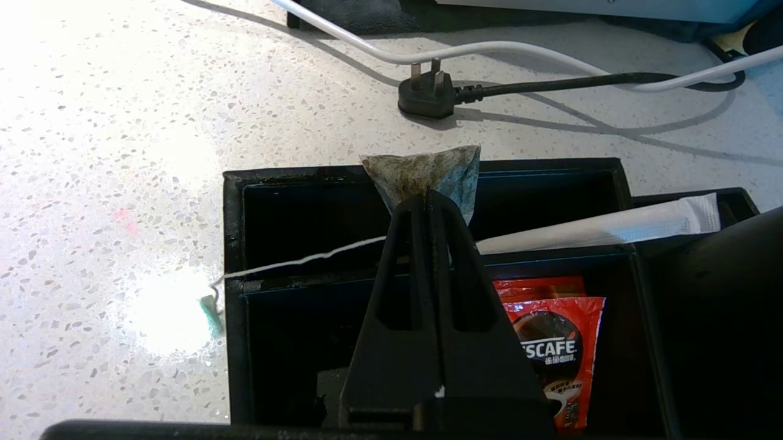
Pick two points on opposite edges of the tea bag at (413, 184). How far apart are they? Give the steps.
Actual size ~ 3.7 cm
Opposite edges: (374, 184), (476, 184)
Apparent size = 476 - 374 = 102 px
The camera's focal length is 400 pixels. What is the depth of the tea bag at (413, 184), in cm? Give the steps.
Distance = focal length * actual size / apparent size = 400 * 3.7 / 102 = 14.5 cm
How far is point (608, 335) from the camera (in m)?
0.175
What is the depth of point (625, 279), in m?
0.167
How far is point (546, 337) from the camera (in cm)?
17.6
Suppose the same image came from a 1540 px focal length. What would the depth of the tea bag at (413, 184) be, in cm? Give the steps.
Distance = focal length * actual size / apparent size = 1540 * 3.7 / 102 = 55.9 cm
